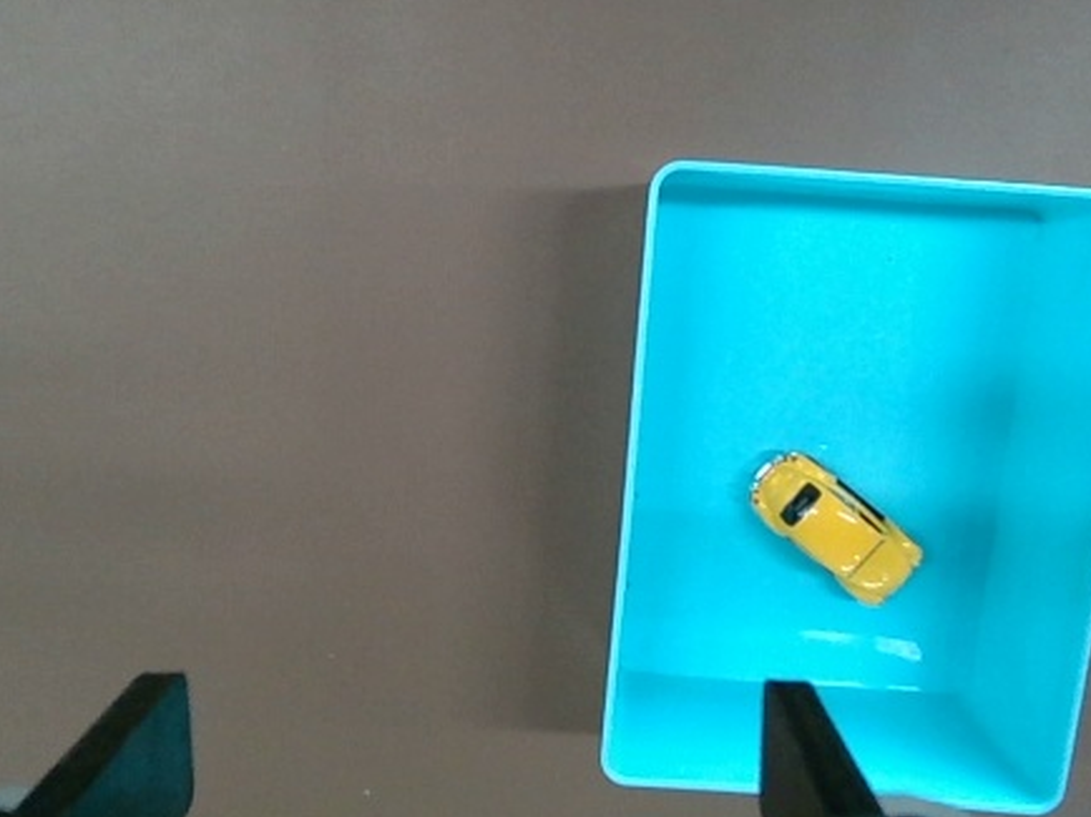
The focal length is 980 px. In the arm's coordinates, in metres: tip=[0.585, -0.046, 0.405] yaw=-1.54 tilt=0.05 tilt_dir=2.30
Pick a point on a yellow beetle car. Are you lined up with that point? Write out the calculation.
Yellow beetle car: at (803, 501)
Going straight down, the gripper lands at: (552, 346)
Error right in the image ~ 0.140 m
Error up in the image ~ -0.084 m
Image right, in the arm's axes = (cos(yaw), sin(yaw)) = (cos(-1.54), sin(-1.54)) = (0.031, -1.000)
Image up, in the arm's axes = (-sin(yaw), cos(yaw)) = (1.000, 0.031)
Move = error right * image right + error up * image up = 0.140 * (0.031, -1.000) + (-0.084) * (1.000, 0.031) = (-0.080, -0.143) m
New position = tip + move = (0.585, -0.046) + (-0.080, -0.143) = (0.505, -0.189) m
Distance to move = sqrt((-0.080)**2 + (-0.143)**2) = 0.164 m
Lined up (within 0.02 m)? 0.164 >= 0.02, so no
